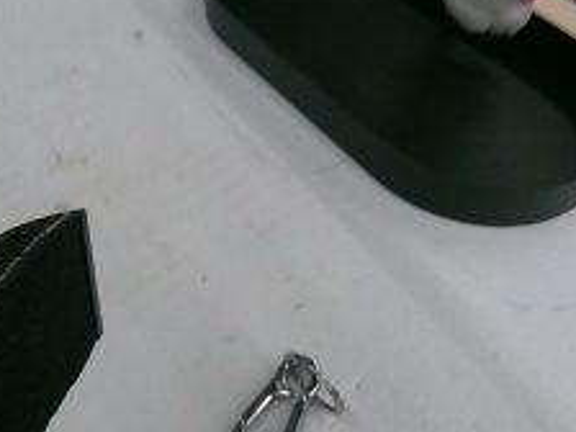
Measured in 3D, the distance from point [469, 374] to point [469, 27] is 19 cm.
Along the camera's viewing axis, the small metal snap clip near [276, 412] is 22 cm out.
Measured in 3D, the distance from point [456, 415] to the small metal snap clip near [276, 412] is 7 cm.
